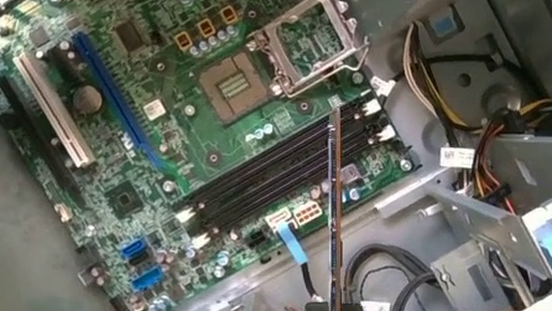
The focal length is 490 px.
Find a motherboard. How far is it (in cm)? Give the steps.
Location: (163, 87)
Opposite edges: (42, 185), (349, 19)
Size in pixels = sqrt((349 - 42)^2 + (185 - 19)^2) = 349 px
Real size: about 24.8 cm
Distance = focal length * real size / size in pixels = 490 * 24.8 / 349 = 34.8 cm
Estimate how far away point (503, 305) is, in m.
0.32
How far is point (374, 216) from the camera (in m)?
0.38
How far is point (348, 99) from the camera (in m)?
0.35
